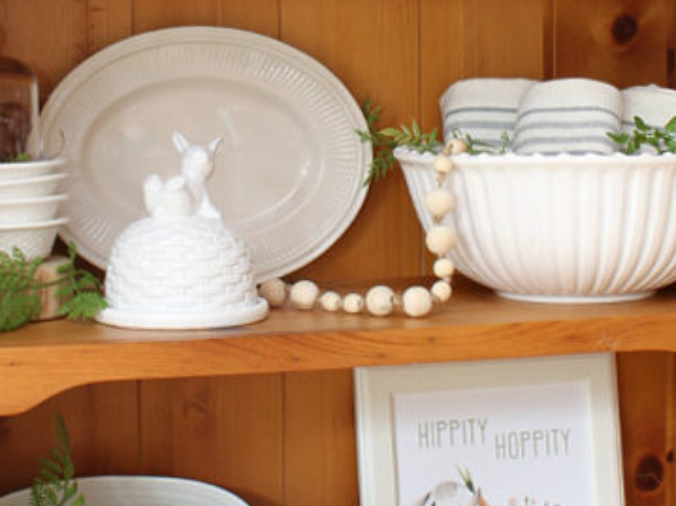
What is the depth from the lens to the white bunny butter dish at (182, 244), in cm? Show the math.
Opposite edges: (177, 132), (177, 331)
Actual size parallel to the image plane ≈ 18.0 cm
Size in pixels = 331 - 132 = 199 px
Focal length ≈ 1400 px
Distance from the camera = focal length · actual size / size in pixels = 1400 · 18.0 / 199 = 126.6 cm
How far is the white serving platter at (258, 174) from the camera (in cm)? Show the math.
Opposite edges: (41, 150), (370, 150)
Actual size parallel to the image plane ≈ 35.3 cm
Size in pixels = 370 - 41 = 329 px
Distance from the camera = focal length · actual size / size in pixels = 1400 · 35.3 / 329 = 150.2 cm
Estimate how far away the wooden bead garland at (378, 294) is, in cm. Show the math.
Opposite edges: (265, 301), (466, 148)
Actual size parallel to the image plane ≈ 24.4 cm
Size in pixels = √((466 - 265)² + (301 - 148)²) = 253 px
Distance from the camera = focal length · actual size / size in pixels = 1400 · 24.4 / 253 = 135.0 cm
